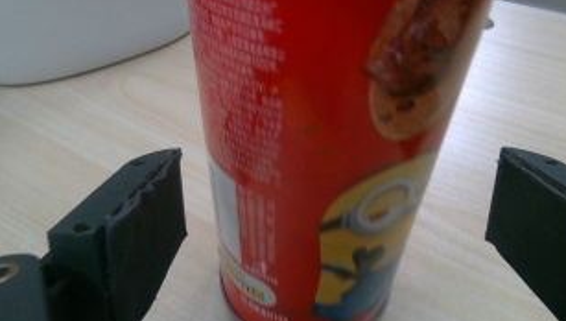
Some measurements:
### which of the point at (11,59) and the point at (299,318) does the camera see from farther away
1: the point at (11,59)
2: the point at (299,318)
1

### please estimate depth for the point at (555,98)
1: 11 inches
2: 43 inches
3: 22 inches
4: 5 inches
1

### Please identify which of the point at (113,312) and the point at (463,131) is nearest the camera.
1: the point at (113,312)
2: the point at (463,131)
1

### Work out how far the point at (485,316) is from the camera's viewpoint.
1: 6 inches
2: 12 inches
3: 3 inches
1

